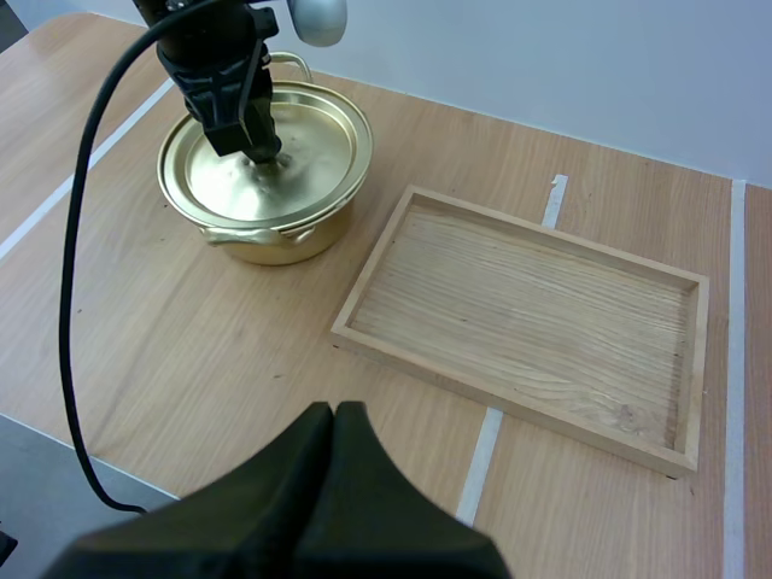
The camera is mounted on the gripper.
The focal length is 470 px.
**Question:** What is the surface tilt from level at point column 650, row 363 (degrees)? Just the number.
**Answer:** 0

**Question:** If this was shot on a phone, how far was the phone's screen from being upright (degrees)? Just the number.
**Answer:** 59

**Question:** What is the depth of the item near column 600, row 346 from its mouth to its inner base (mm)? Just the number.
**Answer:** 16

